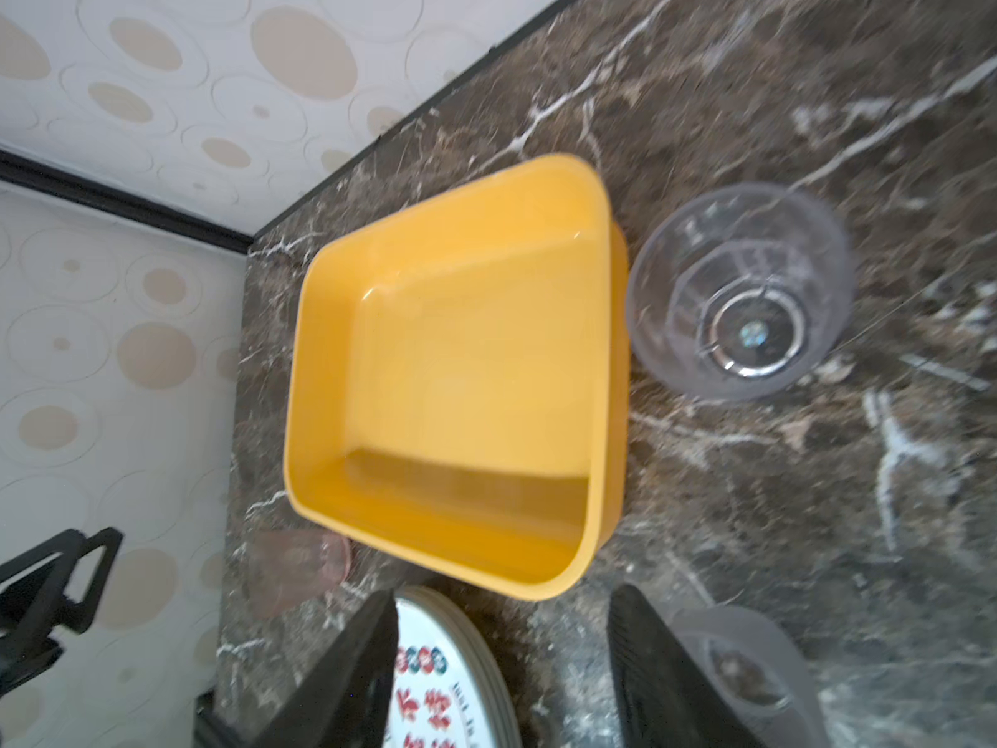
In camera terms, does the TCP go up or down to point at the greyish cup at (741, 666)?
down
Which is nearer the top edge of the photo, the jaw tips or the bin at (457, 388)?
the bin at (457, 388)
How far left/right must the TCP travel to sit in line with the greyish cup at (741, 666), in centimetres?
right 13.1
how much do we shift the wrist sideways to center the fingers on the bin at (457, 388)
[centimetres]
left 3.9
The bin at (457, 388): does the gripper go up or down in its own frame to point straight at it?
down
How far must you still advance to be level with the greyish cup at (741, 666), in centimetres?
7.3
